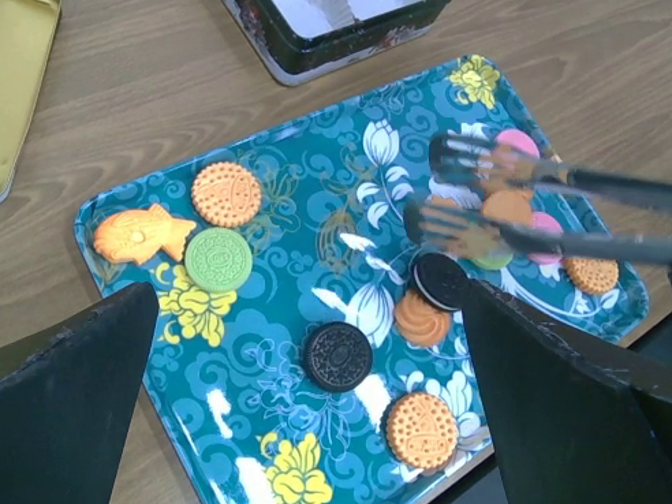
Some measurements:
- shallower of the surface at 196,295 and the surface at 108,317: surface at 108,317
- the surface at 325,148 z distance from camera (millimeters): 404
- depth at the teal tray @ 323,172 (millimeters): 397
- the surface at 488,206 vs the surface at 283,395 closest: surface at 283,395
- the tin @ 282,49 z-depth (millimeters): 380
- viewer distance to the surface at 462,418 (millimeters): 373
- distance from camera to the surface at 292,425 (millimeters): 336
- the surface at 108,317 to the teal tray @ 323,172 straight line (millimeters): 294
